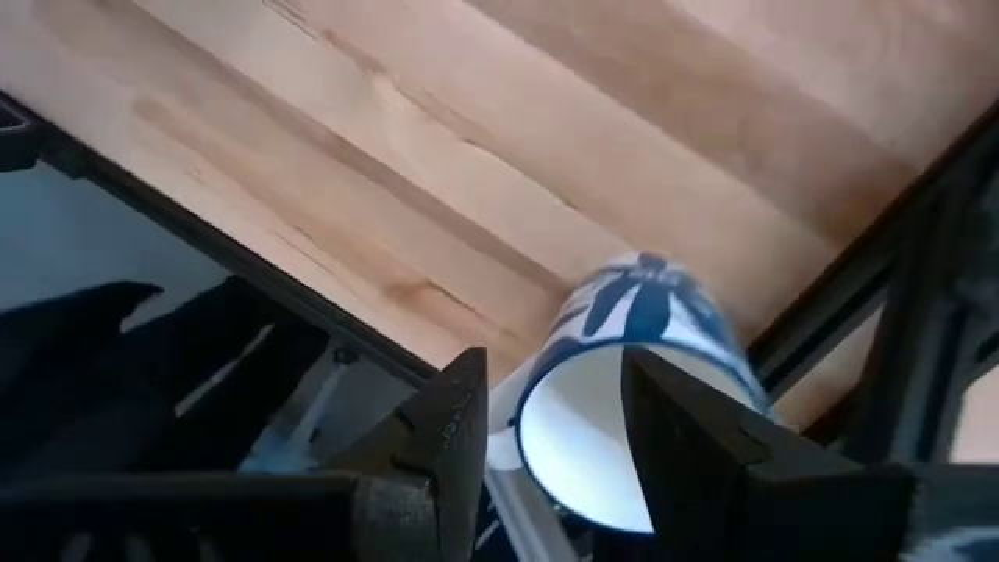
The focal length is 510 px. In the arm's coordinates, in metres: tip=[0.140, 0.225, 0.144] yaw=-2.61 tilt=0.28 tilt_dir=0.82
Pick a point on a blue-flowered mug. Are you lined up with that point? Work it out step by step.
Blue-flowered mug: at (640, 305)
Where the gripper would land: (616, 192)
Error right in the image ≈ 0.017 m
Error up in the image ≈ -0.017 m
Image right, in the arm's axes = (cos(yaw), sin(yaw)) = (cos(-2.61), sin(-2.61)) = (-0.862, -0.507)
Image up, in the arm's axes = (-sin(yaw), cos(yaw)) = (0.507, -0.862)
Move = error right · image right + error up · image up = 0.017 · (-0.862, -0.507) + (-0.017) · (0.507, -0.862) = (-0.023, 0.006) m
Target = tip + move = (0.140, 0.225) + (-0.023, 0.006) = (0.117, 0.231) m
Distance to move = √((-0.023)² + 0.006²) = 0.024 m
Lined up (within 0.02 m)? 0.024 ≥ 0.02, so no
